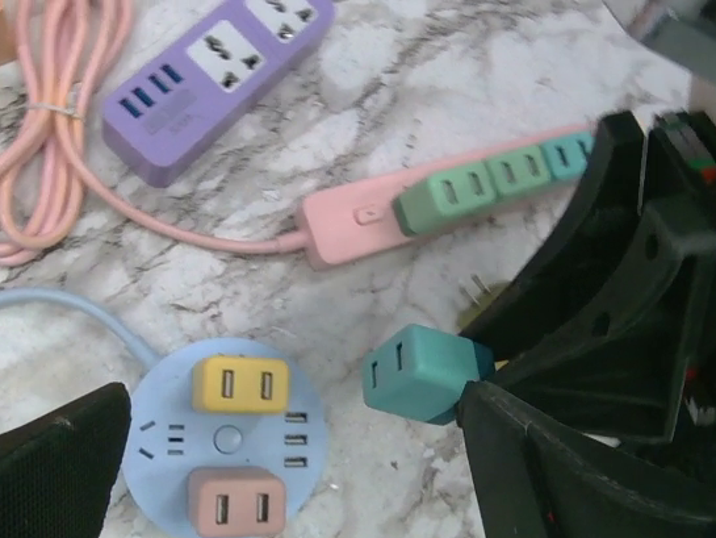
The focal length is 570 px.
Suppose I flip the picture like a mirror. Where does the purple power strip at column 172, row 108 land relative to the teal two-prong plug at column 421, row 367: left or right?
right
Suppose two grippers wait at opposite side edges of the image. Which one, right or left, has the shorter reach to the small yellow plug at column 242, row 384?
left
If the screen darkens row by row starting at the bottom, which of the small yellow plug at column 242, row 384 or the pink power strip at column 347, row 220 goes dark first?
the small yellow plug
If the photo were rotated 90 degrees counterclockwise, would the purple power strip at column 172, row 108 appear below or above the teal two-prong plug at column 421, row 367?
below
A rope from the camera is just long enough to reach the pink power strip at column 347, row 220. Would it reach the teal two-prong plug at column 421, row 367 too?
yes
